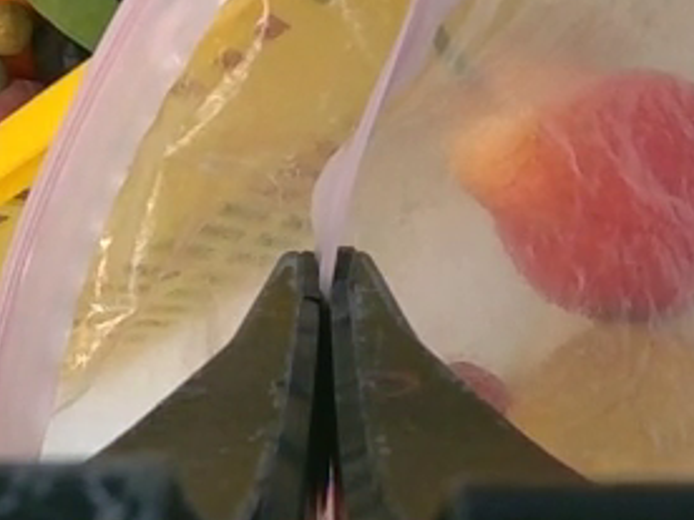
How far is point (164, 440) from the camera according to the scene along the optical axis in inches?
3.32

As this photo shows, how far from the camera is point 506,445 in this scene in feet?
0.276

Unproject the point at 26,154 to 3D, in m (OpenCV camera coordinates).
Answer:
(-0.083, -0.028, 0.279)

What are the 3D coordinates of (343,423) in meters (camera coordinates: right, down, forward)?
(0.000, 0.013, 0.089)

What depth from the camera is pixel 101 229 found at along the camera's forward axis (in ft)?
0.566

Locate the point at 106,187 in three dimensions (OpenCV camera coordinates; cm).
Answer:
(-3.8, -1.2, 17.1)

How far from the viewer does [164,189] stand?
0.173 metres

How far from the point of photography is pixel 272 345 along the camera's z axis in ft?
0.350

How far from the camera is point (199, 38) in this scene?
0.172 m

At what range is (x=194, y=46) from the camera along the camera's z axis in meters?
0.172

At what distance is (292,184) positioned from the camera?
174 mm

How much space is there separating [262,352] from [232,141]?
2.98 inches

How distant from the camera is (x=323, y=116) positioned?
0.176m
